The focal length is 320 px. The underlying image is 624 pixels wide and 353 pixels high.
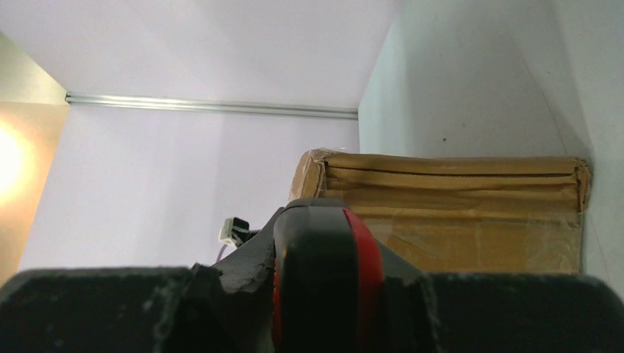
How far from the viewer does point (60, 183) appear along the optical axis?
92.0cm

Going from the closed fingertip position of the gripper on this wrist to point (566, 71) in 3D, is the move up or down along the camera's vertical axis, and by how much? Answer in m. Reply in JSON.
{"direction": "up", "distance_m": 0.104}

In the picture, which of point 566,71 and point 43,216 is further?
point 43,216

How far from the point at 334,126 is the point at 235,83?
35.0 centimetres

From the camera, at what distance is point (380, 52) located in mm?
801

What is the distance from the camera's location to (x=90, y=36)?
2.508 ft

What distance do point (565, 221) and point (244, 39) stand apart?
29.83 inches

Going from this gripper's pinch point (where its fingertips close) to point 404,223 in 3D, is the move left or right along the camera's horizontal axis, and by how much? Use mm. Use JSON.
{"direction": "right", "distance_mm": 70}

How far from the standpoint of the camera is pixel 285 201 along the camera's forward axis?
3.198 feet

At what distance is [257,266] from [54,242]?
1.068 m

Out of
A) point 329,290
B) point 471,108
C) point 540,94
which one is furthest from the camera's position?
point 471,108

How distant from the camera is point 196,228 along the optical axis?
92.0 centimetres

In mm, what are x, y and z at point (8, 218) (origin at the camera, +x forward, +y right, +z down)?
(1030, -1008, 138)

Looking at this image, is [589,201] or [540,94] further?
[540,94]

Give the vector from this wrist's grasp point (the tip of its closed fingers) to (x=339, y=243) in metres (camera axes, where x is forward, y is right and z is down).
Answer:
(-0.080, 0.006, -0.003)

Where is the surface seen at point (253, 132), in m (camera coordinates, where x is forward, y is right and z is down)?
(1.041, -0.202, -0.148)

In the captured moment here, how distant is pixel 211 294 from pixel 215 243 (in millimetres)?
925

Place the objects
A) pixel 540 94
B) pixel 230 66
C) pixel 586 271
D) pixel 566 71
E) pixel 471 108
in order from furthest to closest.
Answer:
pixel 230 66
pixel 471 108
pixel 540 94
pixel 566 71
pixel 586 271

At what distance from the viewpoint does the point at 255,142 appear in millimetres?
1030

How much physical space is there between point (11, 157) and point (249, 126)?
2.815 ft

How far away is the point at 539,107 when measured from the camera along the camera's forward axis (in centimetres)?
28.0

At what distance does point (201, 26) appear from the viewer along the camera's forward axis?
2.445 ft

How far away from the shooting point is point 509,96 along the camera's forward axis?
1.048ft

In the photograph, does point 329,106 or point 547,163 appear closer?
point 547,163

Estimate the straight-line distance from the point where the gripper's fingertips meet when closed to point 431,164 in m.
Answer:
0.134

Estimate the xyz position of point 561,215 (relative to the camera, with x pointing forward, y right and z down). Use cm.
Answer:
(23.4, 18.4, 2.9)

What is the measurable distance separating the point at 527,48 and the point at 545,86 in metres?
0.049
